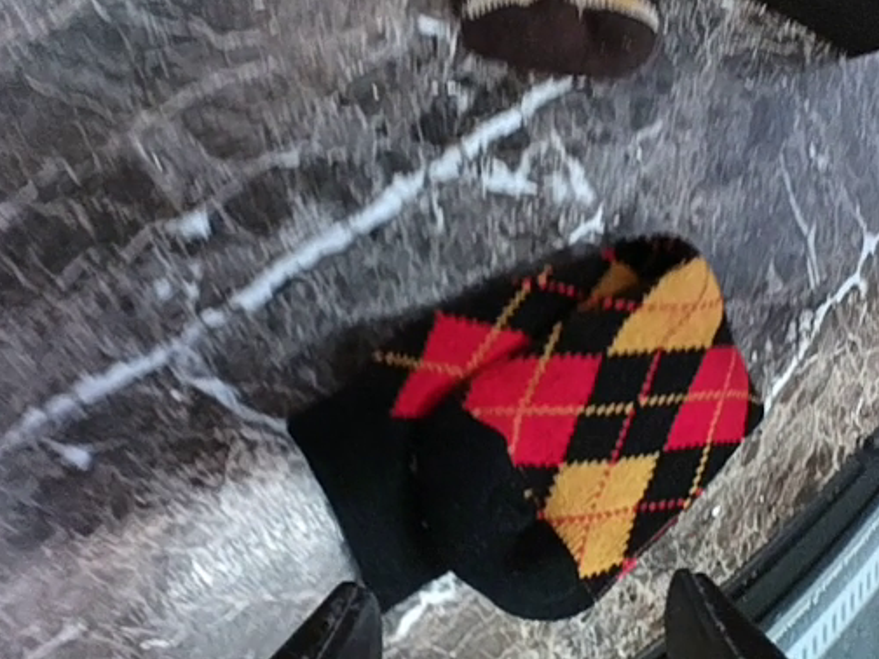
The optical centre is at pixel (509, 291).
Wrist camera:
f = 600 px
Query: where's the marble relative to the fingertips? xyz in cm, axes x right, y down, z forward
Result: [-7.6, -9.2, 5.9]
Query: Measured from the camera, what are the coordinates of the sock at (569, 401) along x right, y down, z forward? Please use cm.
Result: [1.8, 3.3, 17.7]
